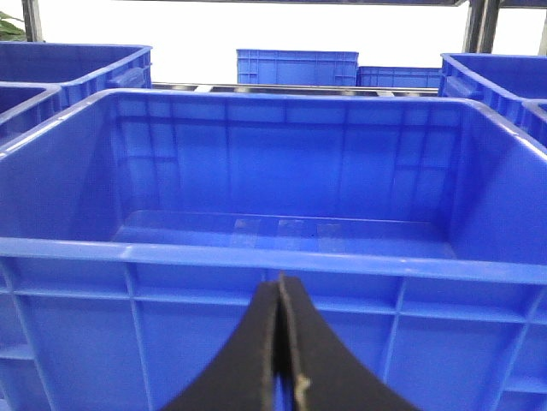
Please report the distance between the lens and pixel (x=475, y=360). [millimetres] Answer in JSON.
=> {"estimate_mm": 231}
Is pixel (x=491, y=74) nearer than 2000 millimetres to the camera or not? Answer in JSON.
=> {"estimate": true}
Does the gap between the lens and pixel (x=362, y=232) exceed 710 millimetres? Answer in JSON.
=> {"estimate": false}
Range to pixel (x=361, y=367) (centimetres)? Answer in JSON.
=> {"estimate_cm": 7.3}
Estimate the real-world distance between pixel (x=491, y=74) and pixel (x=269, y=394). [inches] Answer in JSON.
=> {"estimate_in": 33.4}
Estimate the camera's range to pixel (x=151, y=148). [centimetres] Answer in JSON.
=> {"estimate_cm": 51.8}
